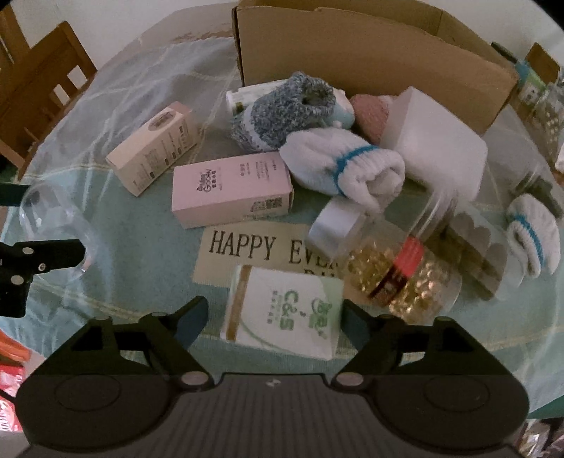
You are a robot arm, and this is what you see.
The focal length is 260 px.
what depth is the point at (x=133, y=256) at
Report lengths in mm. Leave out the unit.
175
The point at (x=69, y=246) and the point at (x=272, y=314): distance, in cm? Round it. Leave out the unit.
12
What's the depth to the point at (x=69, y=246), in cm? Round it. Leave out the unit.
12
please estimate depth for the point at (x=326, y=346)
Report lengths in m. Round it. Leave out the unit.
0.12
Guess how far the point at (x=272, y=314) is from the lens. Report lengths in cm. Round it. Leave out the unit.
12
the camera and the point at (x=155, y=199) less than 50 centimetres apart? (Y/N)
Y
